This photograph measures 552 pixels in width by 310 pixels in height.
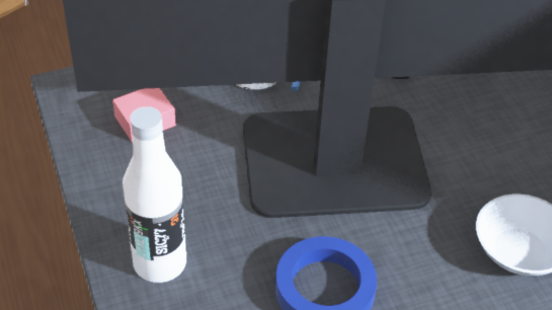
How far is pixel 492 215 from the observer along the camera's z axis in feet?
3.703

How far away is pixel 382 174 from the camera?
46.48 inches

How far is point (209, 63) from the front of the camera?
41.63 inches

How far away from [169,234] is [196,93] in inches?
12.16

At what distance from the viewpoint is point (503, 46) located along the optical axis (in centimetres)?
108.3

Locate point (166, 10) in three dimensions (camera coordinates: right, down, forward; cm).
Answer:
(-11.4, -15.0, 99.7)

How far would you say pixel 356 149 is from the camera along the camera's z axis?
1147 mm

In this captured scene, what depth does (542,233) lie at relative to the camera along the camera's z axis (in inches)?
44.46

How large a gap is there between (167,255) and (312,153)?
0.826 ft

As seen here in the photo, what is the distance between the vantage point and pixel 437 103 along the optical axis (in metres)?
1.282

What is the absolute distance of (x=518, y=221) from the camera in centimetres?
113.9

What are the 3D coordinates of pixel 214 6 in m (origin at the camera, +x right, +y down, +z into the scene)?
(-0.064, -0.154, 1.000)

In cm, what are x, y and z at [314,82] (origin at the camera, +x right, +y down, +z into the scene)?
(5.2, -9.8, 130.2)

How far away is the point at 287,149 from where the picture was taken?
3.951ft
